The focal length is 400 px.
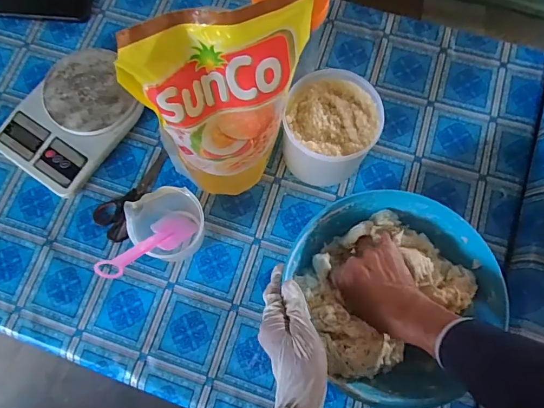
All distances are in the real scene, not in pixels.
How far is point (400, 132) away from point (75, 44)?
1.801 feet

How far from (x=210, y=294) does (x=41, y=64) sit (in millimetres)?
472

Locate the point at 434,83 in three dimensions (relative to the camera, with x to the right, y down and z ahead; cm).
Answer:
(25.6, -19.0, 66.1)

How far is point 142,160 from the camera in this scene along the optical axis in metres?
0.613

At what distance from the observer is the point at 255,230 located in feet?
1.921

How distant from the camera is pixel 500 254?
0.576m

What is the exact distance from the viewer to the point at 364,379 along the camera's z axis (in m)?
0.484

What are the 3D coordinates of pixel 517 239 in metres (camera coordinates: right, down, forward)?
(0.341, 0.051, 0.582)

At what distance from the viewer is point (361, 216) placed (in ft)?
1.763

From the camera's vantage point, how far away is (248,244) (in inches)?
22.85

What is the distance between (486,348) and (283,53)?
32.2 cm

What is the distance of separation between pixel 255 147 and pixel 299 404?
0.285 m

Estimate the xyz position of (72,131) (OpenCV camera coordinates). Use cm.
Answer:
(-29.3, -10.6, 58.3)

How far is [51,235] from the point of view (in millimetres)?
569

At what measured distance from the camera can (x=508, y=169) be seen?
61.3 centimetres

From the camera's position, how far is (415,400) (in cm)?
44.5

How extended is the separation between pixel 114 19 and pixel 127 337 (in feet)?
1.705

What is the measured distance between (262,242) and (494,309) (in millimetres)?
296

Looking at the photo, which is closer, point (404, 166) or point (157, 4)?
point (404, 166)

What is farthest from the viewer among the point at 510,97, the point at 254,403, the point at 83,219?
the point at 510,97

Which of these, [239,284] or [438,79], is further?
[438,79]

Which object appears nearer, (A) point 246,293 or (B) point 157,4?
(A) point 246,293

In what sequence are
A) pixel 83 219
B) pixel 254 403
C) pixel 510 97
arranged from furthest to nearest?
1. pixel 510 97
2. pixel 83 219
3. pixel 254 403
